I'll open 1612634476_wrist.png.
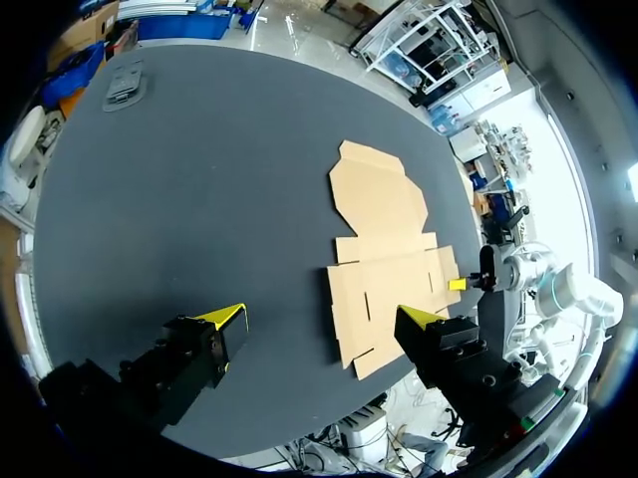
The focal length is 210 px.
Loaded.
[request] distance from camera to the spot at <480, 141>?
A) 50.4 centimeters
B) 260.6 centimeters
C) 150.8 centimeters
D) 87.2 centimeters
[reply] B
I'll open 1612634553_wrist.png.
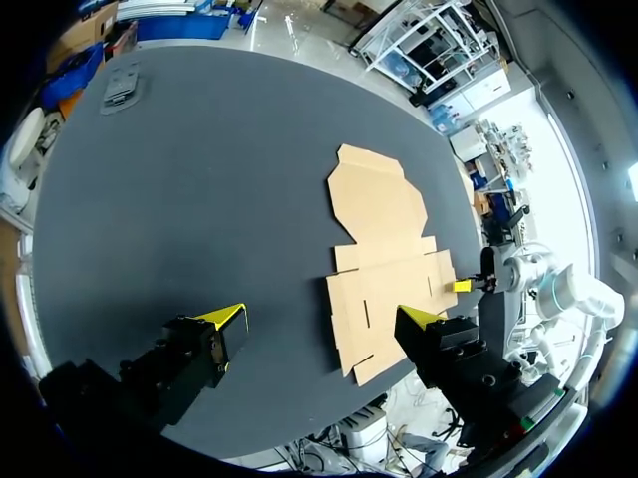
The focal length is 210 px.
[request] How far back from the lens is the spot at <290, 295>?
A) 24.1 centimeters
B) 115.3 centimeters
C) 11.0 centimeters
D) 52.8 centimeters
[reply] A
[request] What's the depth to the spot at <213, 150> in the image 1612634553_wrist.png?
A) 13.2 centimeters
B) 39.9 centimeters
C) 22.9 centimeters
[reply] C
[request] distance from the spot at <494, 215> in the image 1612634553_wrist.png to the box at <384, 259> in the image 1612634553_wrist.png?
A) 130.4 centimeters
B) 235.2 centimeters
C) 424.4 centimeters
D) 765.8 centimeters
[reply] C
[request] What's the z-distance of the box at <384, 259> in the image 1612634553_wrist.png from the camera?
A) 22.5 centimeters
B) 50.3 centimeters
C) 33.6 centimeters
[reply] C
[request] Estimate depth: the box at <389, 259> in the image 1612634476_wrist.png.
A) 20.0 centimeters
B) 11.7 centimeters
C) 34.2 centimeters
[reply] C
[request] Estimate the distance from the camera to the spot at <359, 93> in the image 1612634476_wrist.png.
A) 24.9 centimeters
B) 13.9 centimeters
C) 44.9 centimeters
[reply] C
